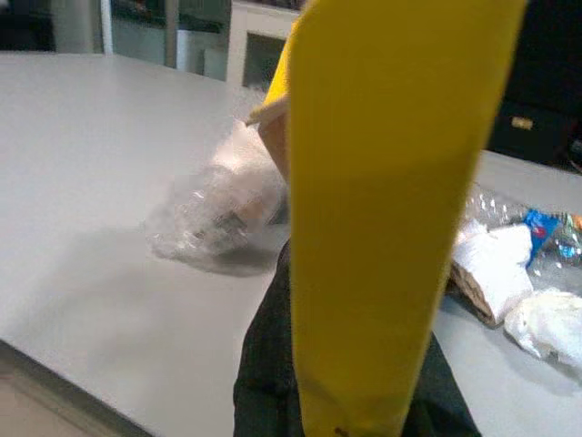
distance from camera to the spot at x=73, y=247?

About 9.1 in

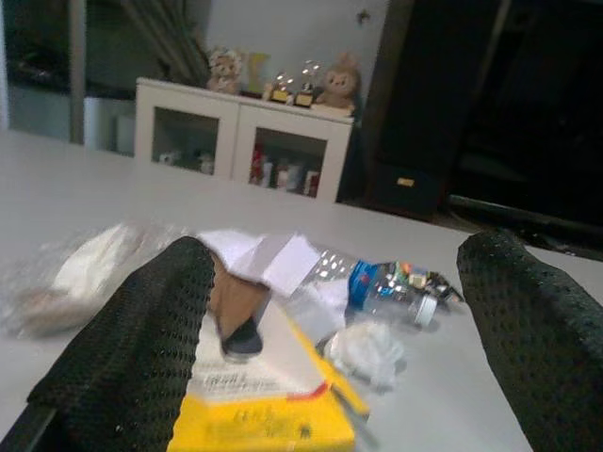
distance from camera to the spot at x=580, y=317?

About 2.5 in

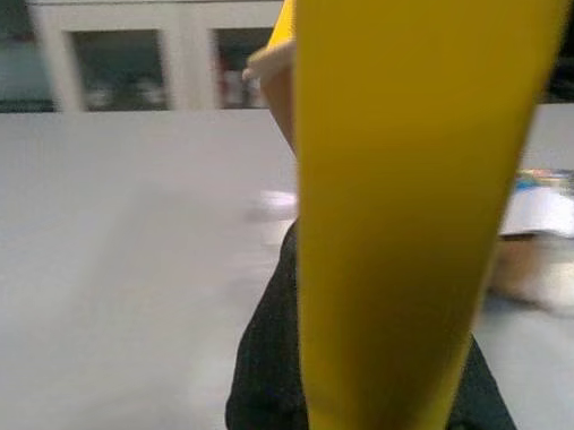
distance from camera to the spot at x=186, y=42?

About 42.6 in

